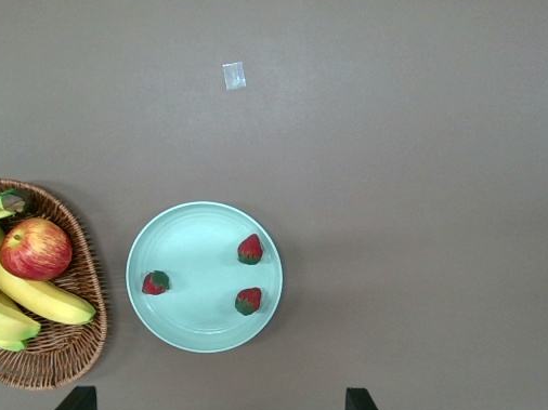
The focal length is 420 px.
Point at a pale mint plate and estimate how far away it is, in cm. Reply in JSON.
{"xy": [192, 241], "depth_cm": 54.5}
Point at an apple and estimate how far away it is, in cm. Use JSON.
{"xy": [35, 252], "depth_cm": 47.4}
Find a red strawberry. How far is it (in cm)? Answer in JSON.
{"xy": [249, 250], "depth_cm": 51.5}
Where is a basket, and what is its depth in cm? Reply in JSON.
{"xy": [64, 352], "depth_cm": 57.0}
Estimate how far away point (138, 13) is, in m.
0.501
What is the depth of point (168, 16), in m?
0.501
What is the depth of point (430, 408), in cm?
58.6
